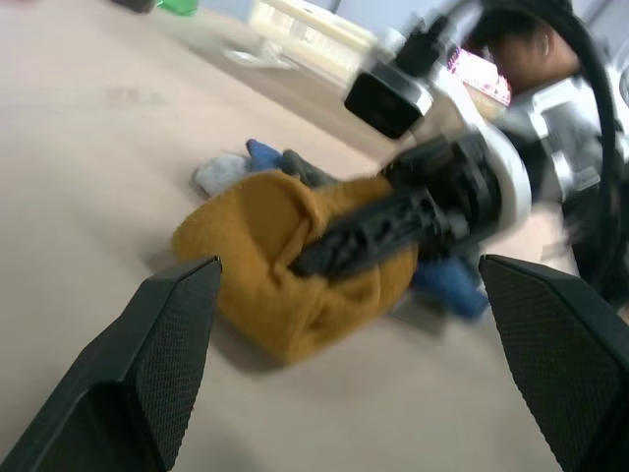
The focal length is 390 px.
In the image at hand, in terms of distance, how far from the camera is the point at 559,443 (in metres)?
0.070

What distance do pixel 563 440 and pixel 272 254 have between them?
0.116m

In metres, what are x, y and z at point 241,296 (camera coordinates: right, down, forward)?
(-0.029, 0.023, 0.152)

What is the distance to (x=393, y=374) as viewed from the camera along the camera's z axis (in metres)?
0.180

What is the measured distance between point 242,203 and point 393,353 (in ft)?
0.343

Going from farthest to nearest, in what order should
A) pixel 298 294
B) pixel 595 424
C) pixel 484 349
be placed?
pixel 484 349 → pixel 298 294 → pixel 595 424

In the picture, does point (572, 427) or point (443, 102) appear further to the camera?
point (443, 102)

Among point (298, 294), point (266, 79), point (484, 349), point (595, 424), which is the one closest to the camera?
point (595, 424)

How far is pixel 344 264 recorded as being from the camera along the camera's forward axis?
0.160 meters

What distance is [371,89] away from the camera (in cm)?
18.3

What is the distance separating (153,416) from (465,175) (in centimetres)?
15.9

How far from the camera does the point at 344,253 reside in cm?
16.0

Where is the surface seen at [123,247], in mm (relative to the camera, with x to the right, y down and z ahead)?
(-91, 4, 180)

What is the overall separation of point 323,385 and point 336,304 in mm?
34

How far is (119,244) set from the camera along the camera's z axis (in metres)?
0.181

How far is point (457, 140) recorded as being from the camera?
176 mm

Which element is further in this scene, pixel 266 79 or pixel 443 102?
pixel 266 79

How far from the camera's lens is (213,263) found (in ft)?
0.322

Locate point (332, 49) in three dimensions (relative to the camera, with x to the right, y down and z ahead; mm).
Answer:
(19, -213, 430)

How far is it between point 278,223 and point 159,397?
0.106m

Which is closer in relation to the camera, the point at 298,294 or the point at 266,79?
the point at 298,294

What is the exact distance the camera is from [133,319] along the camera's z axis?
2.65 inches

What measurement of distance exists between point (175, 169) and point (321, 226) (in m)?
0.137
